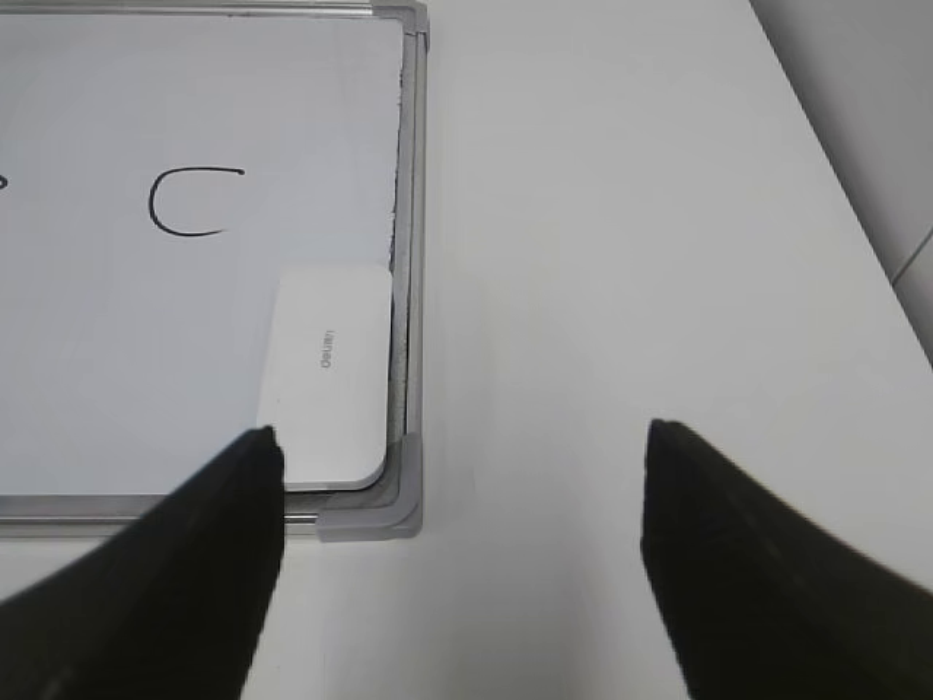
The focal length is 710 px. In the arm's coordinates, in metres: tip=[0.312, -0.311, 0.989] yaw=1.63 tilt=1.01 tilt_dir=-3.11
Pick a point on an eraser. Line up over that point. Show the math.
Eraser: at (327, 372)
Where the gripper would land: (428, 672)
Gap right in the image ≈ -0.054 m
Gap up in the image ≈ 0.134 m
Image right, in the arm's axes = (cos(yaw), sin(yaw)) = (cos(1.63), sin(1.63)) = (-0.059, 0.998)
Image up, in the arm's axes = (-sin(yaw), cos(yaw)) = (-0.998, -0.059)
Move = gap right × image right + gap up × image up = -0.054 × (-0.059, 0.998) + 0.134 × (-0.998, -0.059) = (-0.131, -0.062) m
New position = tip + move = (0.312, -0.311) + (-0.131, -0.062) = (0.181, -0.373) m
Distance to move = √((-0.131)² + (-0.062)²) = 0.145 m
Lined up already (within 0.02 m)? 0.145 ≥ 0.02, so no
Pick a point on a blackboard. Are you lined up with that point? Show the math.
Blackboard: at (89, 366)
Where the gripper would land: (428, 672)
Gap right in the image ≈ -0.181 m
Gap up in the image ≈ 0.149 m
Image right, in the arm's axes = (cos(yaw), sin(yaw)) = (cos(1.63), sin(1.63)) = (-0.059, 0.998)
Image up, in the arm's axes = (-sin(yaw), cos(yaw)) = (-0.998, -0.059)
Move = gap right × image right + gap up × image up = -0.181 × (-0.059, 0.998) + 0.149 × (-0.998, -0.059) = (-0.138, -0.189) m
New position = tip + move = (0.312, -0.311) + (-0.138, -0.189) = (0.174, -0.500) m
Distance to move = √((-0.138)² + (-0.189)²) = 0.234 m
Lined up (within 0.02 m)? 0.234 ≥ 0.02, so no
